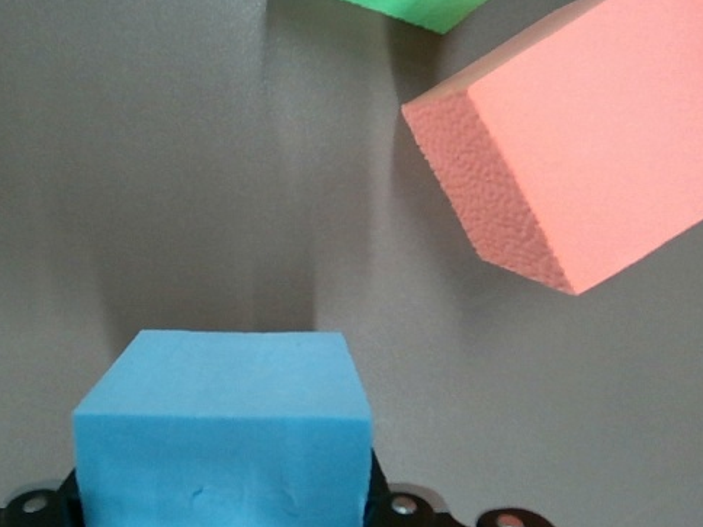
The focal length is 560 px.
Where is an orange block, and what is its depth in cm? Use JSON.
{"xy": [577, 147], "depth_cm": 13.4}
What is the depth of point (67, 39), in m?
0.180
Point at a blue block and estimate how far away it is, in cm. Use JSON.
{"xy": [225, 442], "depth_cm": 11.0}
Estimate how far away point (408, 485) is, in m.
0.201
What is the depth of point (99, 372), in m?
0.198
